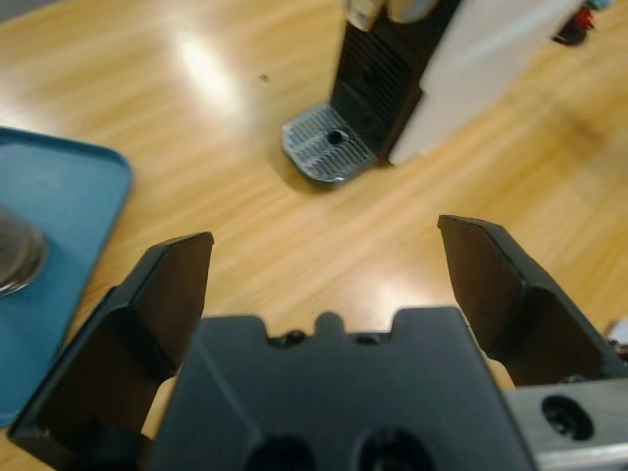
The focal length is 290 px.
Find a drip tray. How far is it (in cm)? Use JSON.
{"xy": [328, 152], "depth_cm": 28.7}
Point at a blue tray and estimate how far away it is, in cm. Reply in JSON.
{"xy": [66, 185], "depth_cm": 26.3}
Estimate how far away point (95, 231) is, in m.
0.254
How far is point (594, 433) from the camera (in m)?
0.043
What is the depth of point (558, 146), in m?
0.370
